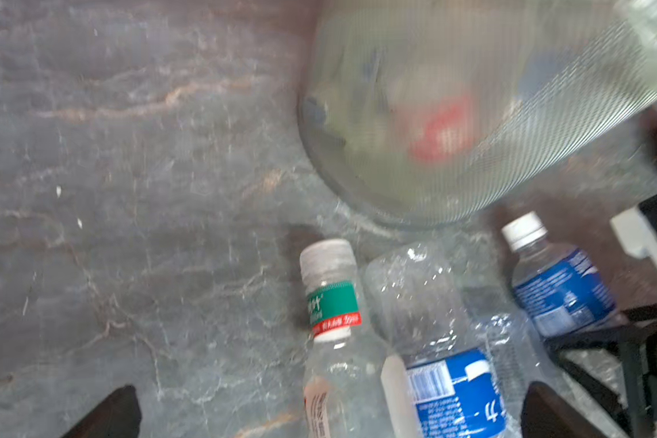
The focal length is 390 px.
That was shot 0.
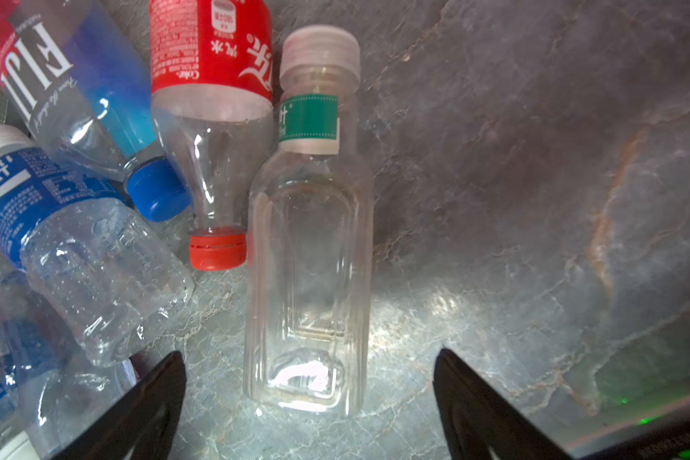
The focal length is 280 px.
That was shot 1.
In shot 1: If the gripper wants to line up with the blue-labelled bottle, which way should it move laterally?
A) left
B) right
A
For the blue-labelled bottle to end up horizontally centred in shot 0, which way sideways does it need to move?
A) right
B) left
B
